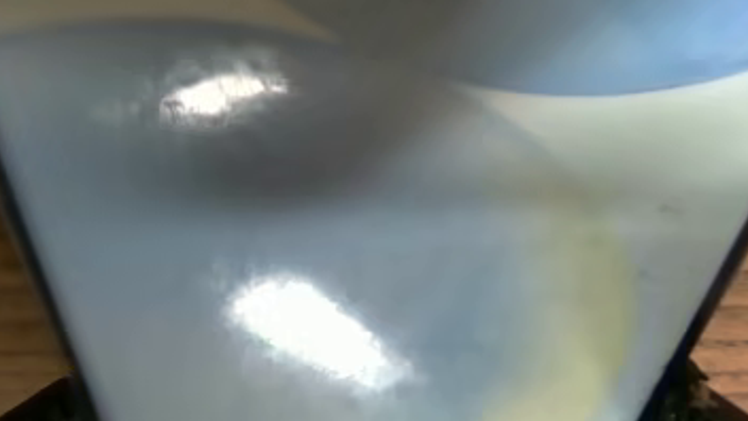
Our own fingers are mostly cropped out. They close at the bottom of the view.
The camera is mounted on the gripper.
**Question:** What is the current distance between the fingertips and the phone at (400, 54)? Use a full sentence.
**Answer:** The straight-line distance between the gripper tips and the phone at (400, 54) is 2.2in.

